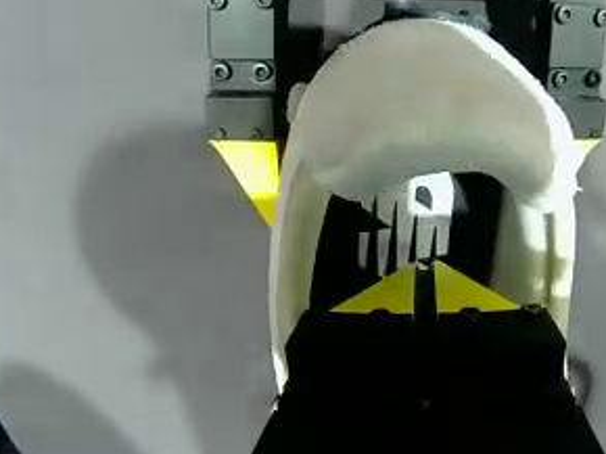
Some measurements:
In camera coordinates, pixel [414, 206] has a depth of 0.134 metres.
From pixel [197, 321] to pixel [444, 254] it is 0.124 metres.
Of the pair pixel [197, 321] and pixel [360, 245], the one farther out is pixel [197, 321].
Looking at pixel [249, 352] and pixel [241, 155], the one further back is pixel [249, 352].
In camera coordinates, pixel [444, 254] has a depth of 0.137 metres.
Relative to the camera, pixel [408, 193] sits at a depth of 0.133 metres.
